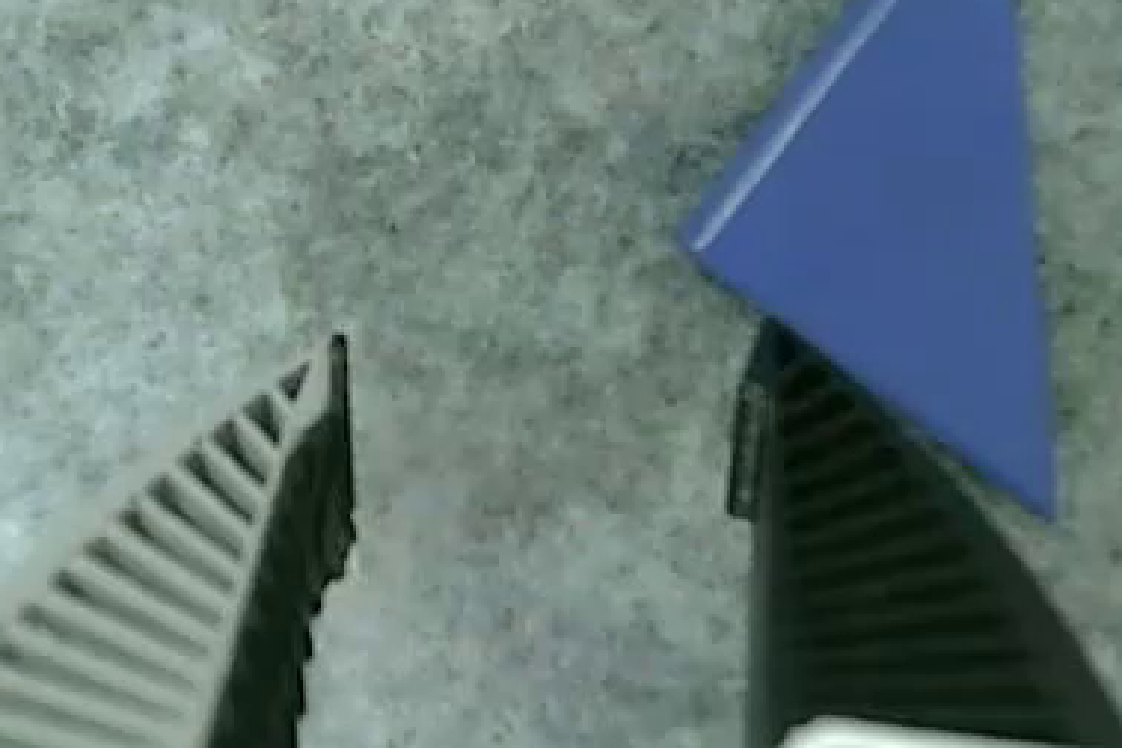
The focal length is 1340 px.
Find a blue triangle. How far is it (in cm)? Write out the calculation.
Location: (871, 218)
Opposite edges: (699, 208), (1027, 180)
Size in pixels = √((1027 - 699)² + (208 - 180)²) = 329 px
Real size ≈ 3.2 cm
Distance = focal length · real size / size in pixels = 1340 · 3.2 / 329 = 13.0 cm
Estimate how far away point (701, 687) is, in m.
0.144
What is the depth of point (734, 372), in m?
0.140
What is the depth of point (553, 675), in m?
0.143
